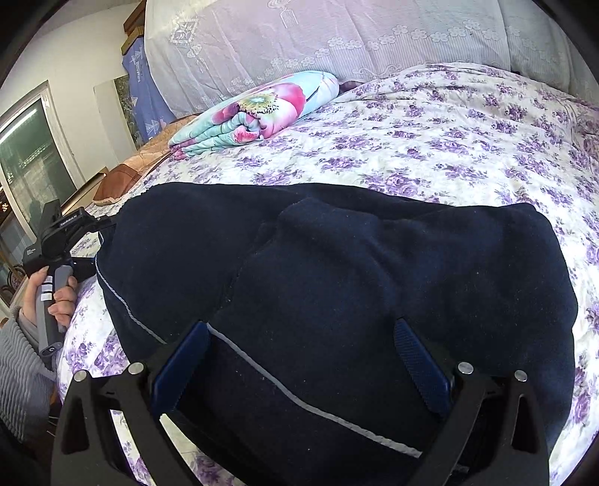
depth from camera for the point at (430, 263)
[inches] Just the number. 4.6
How far does the rolled floral quilt at (258, 111) lie from the point of view of this shot in inches? Just the number. 15.9
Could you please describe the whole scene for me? A dark navy garment with a light piping line lies on a bed covered with a white sheet patterned in purple flowers. A folded, colourful floral quilt rests further back, and a hand on the left holds a black and grey gripper device. The black jaws of another gripper reach in from the bottom of the view.
What's the depth to the pants at (337, 261) in inches? Just the number. 5.2
Give me the depth of the point at (328, 429). [inches] Just the number. 3.1
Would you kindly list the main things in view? Bed, floral sheet, dark garment, folded quilt, hand, gripper devices, glass door or window
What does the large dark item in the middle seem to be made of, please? It seems to be made of soft fabric.
